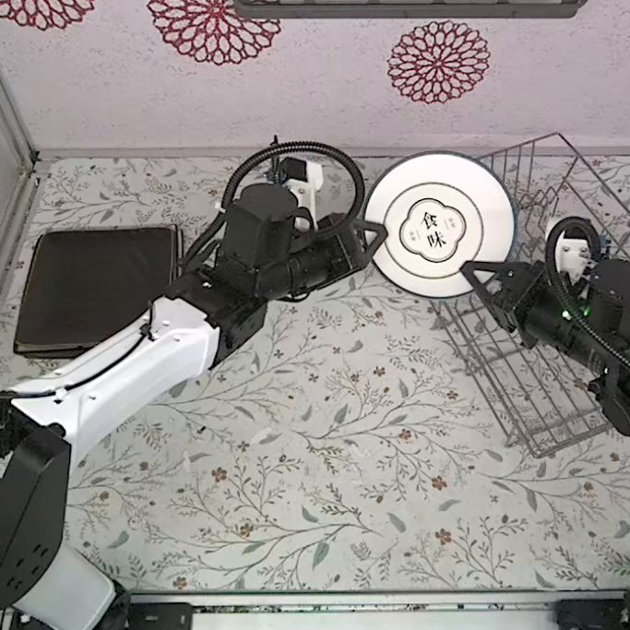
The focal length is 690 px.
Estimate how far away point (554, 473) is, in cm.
88.4
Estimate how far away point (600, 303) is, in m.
0.627
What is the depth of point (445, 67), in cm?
116.0
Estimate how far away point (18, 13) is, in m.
1.055
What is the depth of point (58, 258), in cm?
102.7
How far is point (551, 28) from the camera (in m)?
1.099
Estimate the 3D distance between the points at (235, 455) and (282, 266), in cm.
33.6
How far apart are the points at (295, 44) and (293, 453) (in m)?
0.628
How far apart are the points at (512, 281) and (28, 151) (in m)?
0.916
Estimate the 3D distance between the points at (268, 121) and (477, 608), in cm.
81.1
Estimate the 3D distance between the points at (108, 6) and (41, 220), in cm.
36.9
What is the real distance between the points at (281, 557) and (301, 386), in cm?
22.1
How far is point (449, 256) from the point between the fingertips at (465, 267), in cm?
2.1
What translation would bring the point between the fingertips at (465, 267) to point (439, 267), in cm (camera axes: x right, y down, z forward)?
-2.9, 0.1, 0.5
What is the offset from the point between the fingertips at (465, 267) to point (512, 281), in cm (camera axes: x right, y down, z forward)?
3.8, 1.1, -6.2
